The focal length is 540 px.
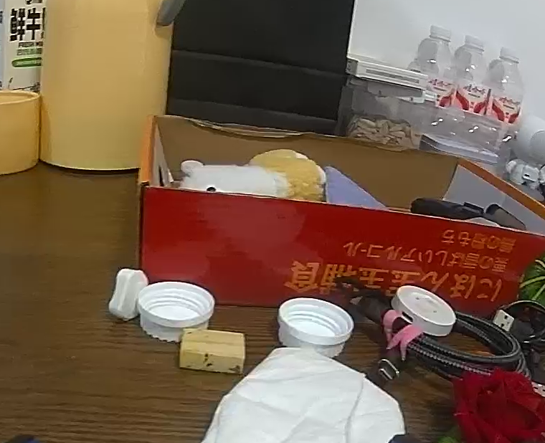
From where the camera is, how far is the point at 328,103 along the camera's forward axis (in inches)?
26.93

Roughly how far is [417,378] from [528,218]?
0.769 ft

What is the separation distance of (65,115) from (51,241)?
0.198 metres

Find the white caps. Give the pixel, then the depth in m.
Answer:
[175,306], 0.277 m

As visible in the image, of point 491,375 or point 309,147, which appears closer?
point 491,375

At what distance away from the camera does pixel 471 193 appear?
526mm

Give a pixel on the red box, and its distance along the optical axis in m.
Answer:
(361, 259), 0.315 m

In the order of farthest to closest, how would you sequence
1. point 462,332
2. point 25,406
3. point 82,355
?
point 462,332
point 82,355
point 25,406

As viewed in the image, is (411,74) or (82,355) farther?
(411,74)

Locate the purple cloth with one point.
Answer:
[351, 188]

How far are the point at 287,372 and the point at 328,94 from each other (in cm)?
50.3

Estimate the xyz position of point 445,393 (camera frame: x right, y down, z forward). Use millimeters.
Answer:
(95, 89, 268)

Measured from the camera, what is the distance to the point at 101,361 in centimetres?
24.5

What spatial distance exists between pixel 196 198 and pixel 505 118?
0.664 metres

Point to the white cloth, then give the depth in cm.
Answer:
(300, 428), 20.0 cm

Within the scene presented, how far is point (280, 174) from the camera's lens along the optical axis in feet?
1.381

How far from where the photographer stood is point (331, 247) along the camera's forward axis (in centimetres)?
30.9

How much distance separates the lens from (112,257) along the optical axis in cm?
35.6

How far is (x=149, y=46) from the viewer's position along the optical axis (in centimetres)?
51.4

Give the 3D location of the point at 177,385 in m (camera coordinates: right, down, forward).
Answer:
(-0.044, 0.076, 0.238)

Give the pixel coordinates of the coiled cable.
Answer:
(462, 349)

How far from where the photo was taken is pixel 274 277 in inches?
12.20

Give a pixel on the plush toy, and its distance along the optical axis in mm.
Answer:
[254, 177], 417 mm
